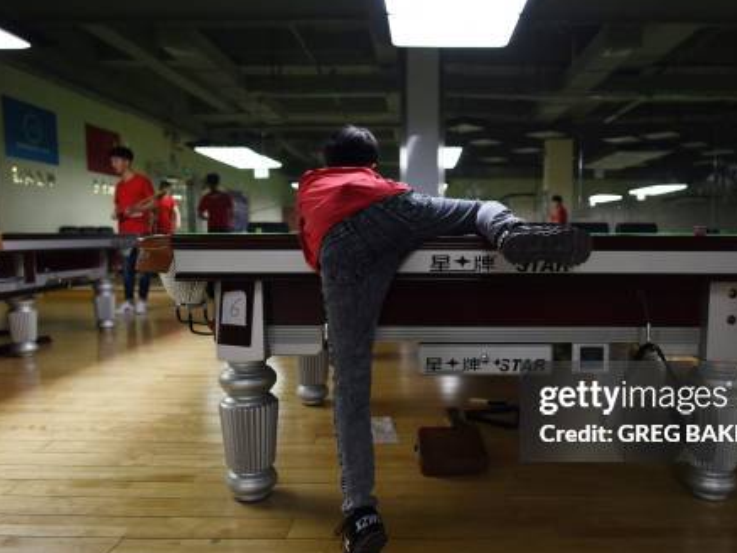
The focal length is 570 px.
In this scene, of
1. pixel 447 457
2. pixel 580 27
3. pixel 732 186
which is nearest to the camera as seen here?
pixel 447 457

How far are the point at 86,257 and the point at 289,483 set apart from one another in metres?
4.01

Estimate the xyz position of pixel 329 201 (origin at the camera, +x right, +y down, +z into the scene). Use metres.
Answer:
(-0.10, -0.20, 1.60)

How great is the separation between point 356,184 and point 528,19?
14.6 feet

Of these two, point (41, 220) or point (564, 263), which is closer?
point (564, 263)

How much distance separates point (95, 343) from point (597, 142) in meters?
8.78

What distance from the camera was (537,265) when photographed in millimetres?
1515

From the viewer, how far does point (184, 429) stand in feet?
9.31

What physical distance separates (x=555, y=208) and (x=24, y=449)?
7574mm

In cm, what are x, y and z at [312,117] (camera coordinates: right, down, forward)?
(-112, -332, 1226)

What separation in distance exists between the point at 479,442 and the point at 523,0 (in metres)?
2.67

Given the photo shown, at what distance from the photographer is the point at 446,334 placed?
6.08ft

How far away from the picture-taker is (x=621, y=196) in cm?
1239

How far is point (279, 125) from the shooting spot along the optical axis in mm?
13464

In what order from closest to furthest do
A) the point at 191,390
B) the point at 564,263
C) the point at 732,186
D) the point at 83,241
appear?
the point at 564,263 < the point at 191,390 < the point at 83,241 < the point at 732,186

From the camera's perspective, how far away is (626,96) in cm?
869

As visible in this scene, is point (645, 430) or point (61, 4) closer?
point (645, 430)

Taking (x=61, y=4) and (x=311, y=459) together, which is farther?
(x=61, y=4)

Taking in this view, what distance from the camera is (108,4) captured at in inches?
234

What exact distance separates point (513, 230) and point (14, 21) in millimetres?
4815

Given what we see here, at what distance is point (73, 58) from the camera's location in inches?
332

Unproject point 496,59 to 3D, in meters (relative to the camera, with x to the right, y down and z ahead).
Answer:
(1.92, -3.22, 8.49)

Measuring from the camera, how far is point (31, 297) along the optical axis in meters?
4.67
